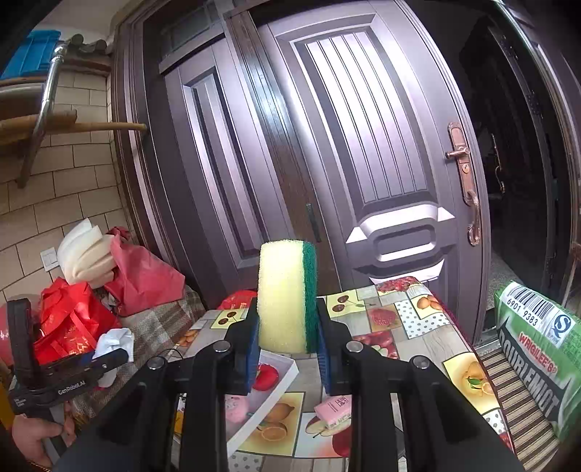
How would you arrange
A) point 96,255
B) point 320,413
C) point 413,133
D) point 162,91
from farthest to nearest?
point 162,91
point 413,133
point 96,255
point 320,413

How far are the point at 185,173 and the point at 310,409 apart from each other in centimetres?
111.1

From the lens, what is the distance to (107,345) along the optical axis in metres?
0.174

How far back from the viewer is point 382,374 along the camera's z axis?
64 millimetres

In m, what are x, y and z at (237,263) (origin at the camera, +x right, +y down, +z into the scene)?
(-0.253, 0.088, 1.095)

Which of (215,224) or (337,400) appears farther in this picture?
(215,224)

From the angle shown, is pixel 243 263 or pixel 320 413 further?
pixel 243 263

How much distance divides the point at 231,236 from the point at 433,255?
37.22 inches

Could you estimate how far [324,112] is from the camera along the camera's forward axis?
2.616ft

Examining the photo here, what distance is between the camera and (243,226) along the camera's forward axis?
1027mm

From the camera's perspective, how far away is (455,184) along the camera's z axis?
735 millimetres

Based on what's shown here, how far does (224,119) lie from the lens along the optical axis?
0.890 metres

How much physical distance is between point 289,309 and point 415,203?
2.977ft

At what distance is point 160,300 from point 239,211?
529 mm

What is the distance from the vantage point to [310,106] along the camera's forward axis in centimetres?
80.3

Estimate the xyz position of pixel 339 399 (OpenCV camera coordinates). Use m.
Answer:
(0.092, 0.275, 0.325)

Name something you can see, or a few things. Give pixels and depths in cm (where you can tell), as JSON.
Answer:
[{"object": "yellow-and-green sponge", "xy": [286, 296], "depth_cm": 10.9}, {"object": "large green gum pack", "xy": [537, 353]}, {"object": "pink packet", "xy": [333, 406], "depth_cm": 31.4}, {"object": "red toy", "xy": [267, 373], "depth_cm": 42.3}, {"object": "tray", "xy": [286, 367], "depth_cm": 46.4}, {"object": "pink toy", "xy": [236, 406], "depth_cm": 34.3}]

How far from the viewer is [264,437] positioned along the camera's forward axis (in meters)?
0.299
